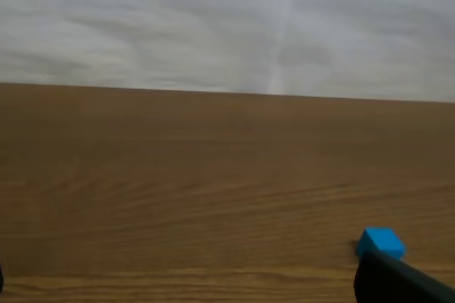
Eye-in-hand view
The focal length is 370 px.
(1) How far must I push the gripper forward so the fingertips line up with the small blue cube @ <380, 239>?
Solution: About 7.7 inches, forward only.
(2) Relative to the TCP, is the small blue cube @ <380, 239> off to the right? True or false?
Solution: True
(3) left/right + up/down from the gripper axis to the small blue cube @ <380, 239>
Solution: Shift 6.9 inches to the right and 6.3 inches down.
